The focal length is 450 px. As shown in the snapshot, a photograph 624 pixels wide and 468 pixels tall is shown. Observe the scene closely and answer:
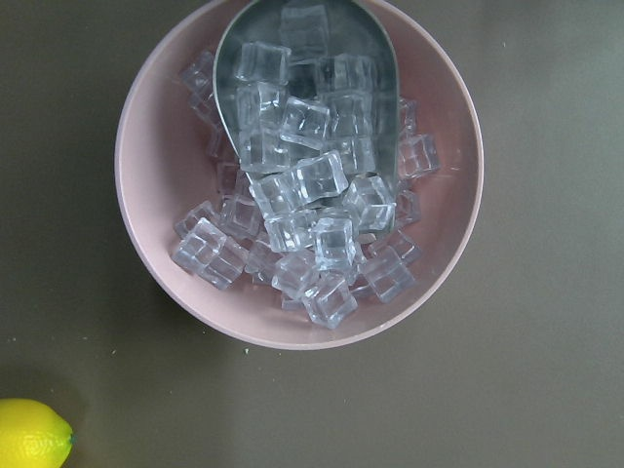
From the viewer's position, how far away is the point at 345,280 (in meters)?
0.269

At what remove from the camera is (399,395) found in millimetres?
350

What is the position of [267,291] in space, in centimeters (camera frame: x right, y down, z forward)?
(-3.0, 3.8, 29.5)

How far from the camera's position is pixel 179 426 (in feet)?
1.123

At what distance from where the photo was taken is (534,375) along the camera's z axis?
356 mm

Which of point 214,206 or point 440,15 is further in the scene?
point 440,15

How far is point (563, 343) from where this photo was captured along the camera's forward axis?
0.356m

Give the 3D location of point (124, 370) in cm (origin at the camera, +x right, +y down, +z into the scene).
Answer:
(-14.2, 10.4, 33.9)

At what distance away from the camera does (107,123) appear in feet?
1.094

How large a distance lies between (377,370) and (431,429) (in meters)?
0.064

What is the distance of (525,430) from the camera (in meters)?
0.357

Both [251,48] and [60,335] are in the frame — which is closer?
[251,48]

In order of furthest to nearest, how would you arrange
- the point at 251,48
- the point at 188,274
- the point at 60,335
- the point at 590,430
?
the point at 590,430
the point at 60,335
the point at 188,274
the point at 251,48

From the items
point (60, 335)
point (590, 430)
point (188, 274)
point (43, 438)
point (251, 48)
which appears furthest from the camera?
point (590, 430)

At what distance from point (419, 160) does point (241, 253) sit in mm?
130

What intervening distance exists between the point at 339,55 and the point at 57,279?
0.259 m

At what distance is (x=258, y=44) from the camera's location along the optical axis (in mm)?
245

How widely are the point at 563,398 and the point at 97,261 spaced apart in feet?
1.234

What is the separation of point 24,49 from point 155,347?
24.0cm

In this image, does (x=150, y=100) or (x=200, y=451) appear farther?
(x=200, y=451)

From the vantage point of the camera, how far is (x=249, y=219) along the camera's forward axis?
0.925 ft

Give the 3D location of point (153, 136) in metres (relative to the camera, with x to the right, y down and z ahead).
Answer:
(-0.093, -0.057, 0.264)

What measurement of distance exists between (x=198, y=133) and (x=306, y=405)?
0.217 m
